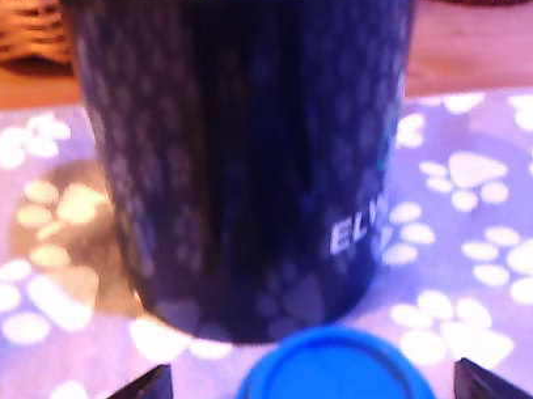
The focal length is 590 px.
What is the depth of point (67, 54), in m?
0.274
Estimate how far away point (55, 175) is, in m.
0.215
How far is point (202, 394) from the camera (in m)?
0.148
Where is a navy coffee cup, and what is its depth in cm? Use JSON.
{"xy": [240, 54], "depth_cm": 10.8}
